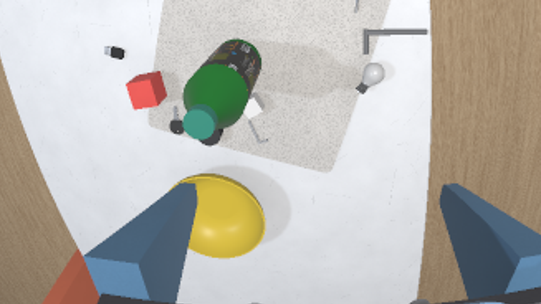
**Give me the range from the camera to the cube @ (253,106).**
518 millimeters.

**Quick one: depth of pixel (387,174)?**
579 millimeters.

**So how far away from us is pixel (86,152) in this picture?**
620 millimeters.

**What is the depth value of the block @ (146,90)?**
505 millimeters.

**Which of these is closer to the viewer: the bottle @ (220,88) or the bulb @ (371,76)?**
The bottle.

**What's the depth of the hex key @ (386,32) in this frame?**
465 millimeters.

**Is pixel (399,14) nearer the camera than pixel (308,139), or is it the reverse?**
Pixel (399,14).

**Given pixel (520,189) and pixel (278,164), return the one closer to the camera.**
Pixel (278,164).

